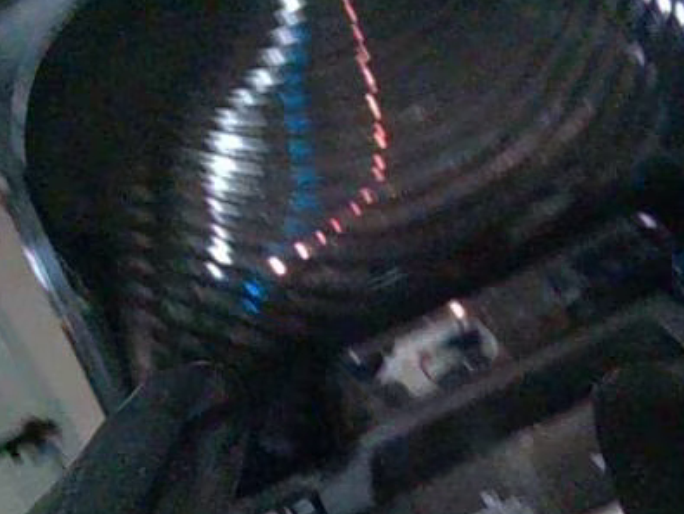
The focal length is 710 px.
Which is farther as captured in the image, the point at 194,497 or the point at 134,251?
the point at 134,251

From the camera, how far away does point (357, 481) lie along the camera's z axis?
0.45 m

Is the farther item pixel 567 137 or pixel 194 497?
pixel 567 137

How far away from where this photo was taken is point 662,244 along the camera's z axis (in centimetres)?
45.4

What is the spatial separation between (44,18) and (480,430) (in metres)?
0.39

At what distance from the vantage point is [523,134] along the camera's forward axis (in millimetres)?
455

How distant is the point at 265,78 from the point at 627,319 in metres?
0.28

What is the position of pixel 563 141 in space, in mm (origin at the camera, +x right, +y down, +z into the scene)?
(143, -74, 453)

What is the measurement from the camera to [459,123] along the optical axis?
0.46 meters

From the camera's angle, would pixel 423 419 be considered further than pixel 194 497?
Yes

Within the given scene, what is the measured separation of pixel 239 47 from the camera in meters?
0.46

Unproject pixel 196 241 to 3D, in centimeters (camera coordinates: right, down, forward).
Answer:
(-9.2, -0.9, 45.1)

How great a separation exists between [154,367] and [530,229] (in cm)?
25.9

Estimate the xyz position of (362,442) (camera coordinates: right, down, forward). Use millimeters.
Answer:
(14, 121, 447)

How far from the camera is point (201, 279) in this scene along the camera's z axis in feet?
1.47

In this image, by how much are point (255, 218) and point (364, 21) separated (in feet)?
0.48

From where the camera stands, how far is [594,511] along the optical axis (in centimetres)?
45.1

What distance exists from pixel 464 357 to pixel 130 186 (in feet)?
0.79

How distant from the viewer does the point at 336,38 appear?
0.47 metres

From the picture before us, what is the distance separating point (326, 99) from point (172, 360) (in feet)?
0.64

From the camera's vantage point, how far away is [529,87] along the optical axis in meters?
0.46
